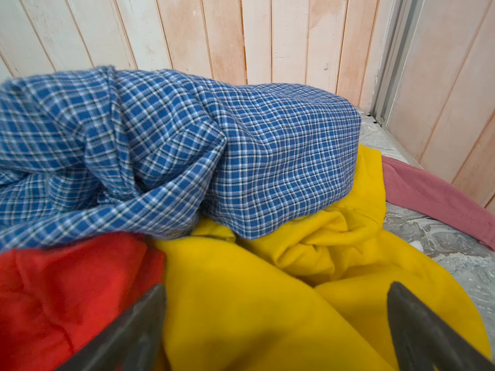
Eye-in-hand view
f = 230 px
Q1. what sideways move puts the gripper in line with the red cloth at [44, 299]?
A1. 8.2 centimetres left.

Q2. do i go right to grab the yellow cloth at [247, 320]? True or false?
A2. False.

